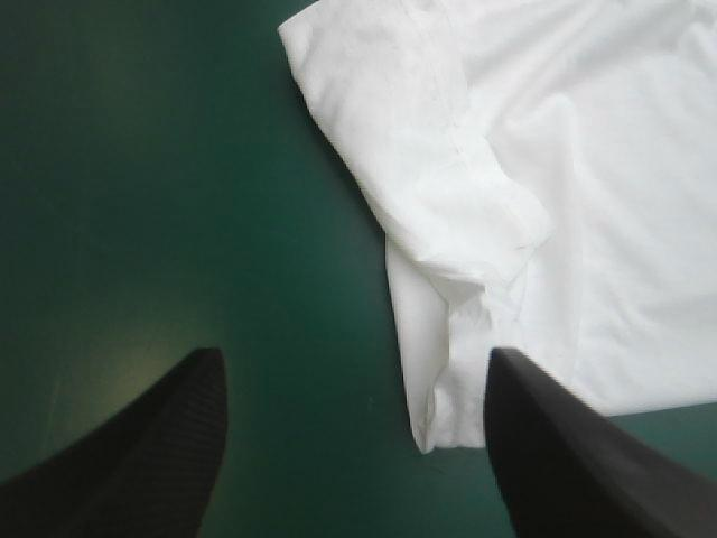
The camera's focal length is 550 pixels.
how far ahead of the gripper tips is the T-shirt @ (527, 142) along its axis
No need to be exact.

Around 23 cm.

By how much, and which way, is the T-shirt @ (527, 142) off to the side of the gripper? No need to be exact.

Right 10 cm.

